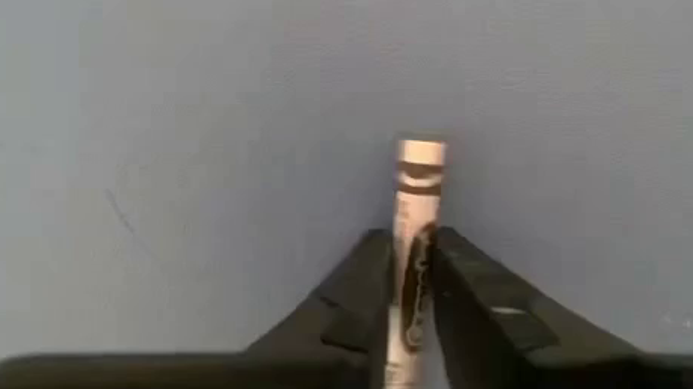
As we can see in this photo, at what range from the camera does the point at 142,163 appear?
11.3 centimetres

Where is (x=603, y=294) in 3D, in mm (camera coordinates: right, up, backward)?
(60, -23, -113)

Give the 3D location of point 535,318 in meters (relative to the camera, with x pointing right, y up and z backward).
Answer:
(0.025, -0.017, -0.065)

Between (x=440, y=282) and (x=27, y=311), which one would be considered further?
(x=27, y=311)

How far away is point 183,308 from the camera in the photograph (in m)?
0.119

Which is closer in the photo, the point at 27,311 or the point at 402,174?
the point at 402,174

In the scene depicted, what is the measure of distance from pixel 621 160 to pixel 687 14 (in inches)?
1.36

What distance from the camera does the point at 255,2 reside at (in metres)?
0.105

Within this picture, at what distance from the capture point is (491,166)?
0.358 feet

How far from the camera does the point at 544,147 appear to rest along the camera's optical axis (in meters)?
0.108

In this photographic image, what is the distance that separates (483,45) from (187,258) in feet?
0.272

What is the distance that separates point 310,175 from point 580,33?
6.7cm

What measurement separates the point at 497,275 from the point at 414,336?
0.104 feet

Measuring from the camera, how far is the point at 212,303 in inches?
4.66

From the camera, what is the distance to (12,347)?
12.3cm

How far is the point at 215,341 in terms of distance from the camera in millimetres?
120

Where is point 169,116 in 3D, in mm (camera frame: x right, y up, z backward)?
(-40, 18, -111)

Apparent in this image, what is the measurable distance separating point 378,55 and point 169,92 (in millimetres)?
47

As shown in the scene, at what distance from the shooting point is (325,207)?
4.44 inches

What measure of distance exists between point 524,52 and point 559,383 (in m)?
0.075
